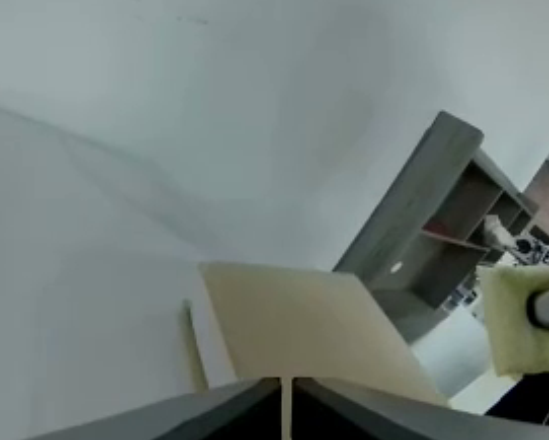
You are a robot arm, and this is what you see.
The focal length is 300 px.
Q: I'd like to know which is nearer the camera: the point at (466, 252) or the point at (173, 90).
A: point at (173, 90)
Q: Which sits further from the lens, the point at (489, 250) or the point at (163, 380)?
A: point at (489, 250)
Q: is the point at (183, 21) behind the point at (418, 21) depth-wise
(Y/N)
A: N.
Q: Is the point at (223, 331) more than 29 cm from where the picture was taken? (Y/N)
A: N.
Q: Tell me the distance between the point at (163, 380) and the point at (223, 331). Report lengths in cm. Just the number.
A: 5.2
